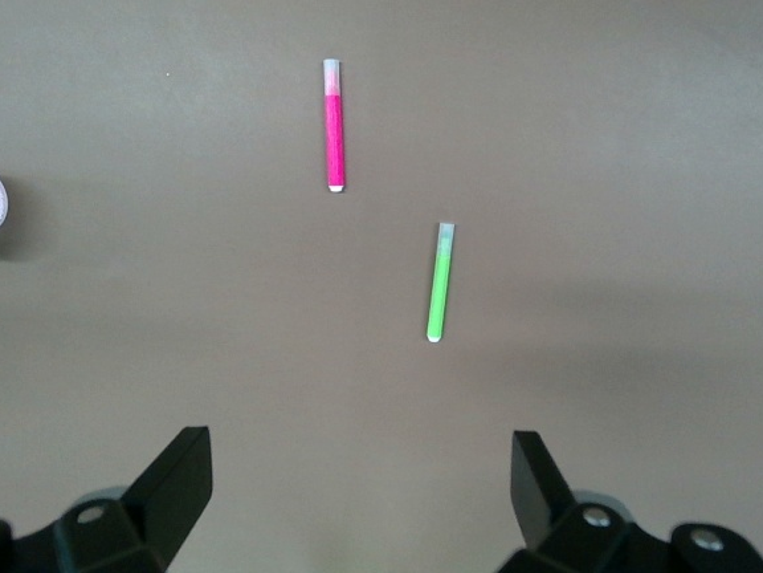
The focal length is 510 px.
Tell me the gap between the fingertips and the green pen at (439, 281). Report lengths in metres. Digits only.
0.402
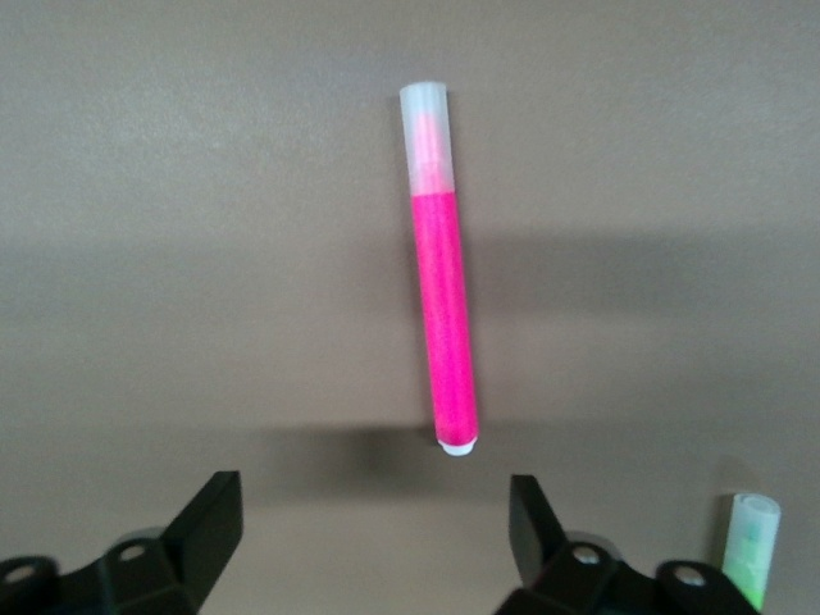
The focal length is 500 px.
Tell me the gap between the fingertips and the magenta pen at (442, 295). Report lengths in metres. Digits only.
0.069
